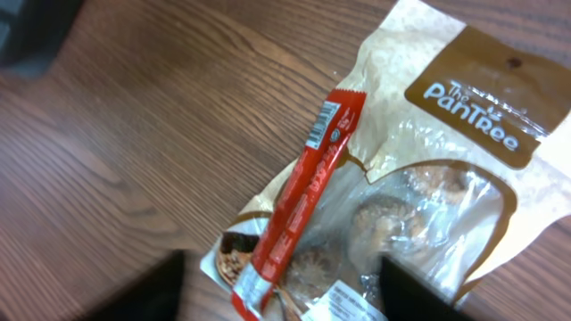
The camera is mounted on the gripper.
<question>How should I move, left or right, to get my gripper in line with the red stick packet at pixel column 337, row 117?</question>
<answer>Right.</answer>
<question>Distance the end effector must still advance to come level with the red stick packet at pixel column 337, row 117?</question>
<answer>0.101 meters.</answer>
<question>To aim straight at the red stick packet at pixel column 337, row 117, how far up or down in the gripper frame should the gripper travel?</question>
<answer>Up by 0.021 meters.</answer>
